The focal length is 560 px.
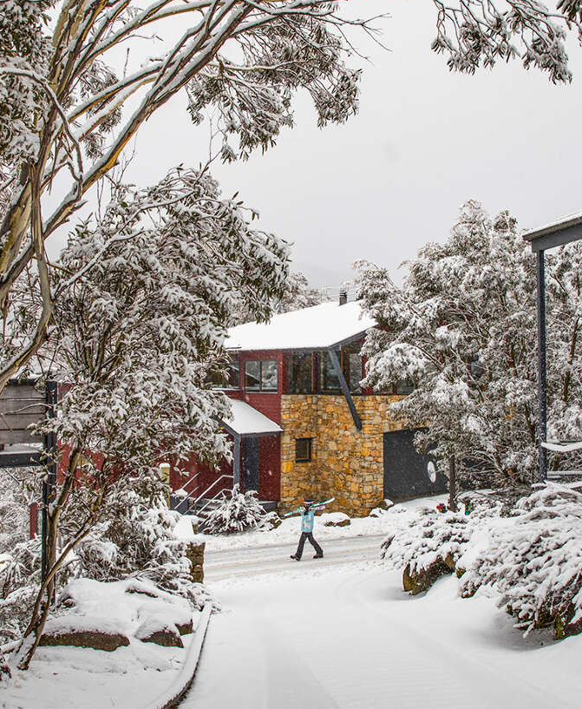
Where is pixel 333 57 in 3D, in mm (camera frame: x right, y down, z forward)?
(486, -3395, 6324)

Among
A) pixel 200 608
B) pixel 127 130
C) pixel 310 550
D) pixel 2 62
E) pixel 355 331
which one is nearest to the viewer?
pixel 2 62

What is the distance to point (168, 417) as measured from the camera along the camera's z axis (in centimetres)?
514

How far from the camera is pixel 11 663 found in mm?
4537

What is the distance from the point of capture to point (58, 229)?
4938 millimetres

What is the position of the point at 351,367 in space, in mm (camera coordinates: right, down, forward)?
(2168, 461, 19973)

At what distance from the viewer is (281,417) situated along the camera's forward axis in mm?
19252

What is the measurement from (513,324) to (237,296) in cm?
854

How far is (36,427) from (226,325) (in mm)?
1895

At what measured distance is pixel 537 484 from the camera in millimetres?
5706

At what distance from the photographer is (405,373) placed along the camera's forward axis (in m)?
12.6

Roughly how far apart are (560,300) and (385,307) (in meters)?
3.76

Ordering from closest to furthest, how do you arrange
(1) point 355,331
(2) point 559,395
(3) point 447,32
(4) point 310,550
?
(3) point 447,32
(2) point 559,395
(4) point 310,550
(1) point 355,331

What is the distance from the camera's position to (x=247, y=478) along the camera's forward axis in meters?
20.2

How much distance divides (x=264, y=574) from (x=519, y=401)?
639 cm

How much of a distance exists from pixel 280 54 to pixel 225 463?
1620cm

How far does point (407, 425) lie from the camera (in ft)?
61.9

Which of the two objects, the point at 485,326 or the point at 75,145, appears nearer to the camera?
the point at 75,145

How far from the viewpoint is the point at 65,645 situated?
16.8ft

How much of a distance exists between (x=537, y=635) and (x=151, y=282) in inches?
192

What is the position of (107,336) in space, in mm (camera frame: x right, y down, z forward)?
(-1519, -152, 4648)

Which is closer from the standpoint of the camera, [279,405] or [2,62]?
[2,62]
